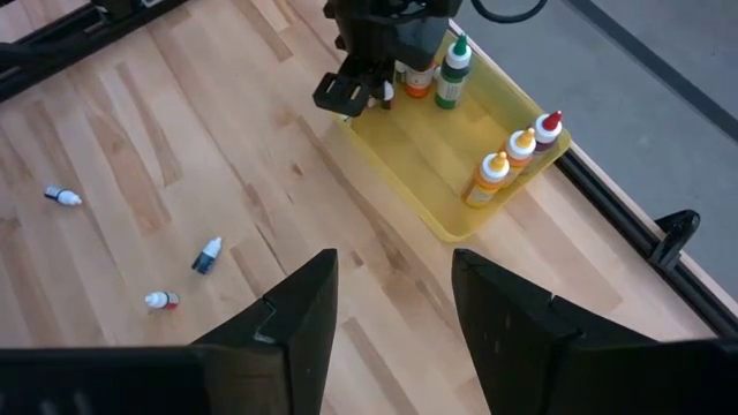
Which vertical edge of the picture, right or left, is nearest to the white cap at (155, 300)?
left
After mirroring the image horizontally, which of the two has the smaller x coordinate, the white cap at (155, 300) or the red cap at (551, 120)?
the red cap
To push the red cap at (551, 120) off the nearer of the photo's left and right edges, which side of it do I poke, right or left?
left
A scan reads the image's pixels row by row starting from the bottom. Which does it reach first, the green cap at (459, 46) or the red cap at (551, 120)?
the red cap
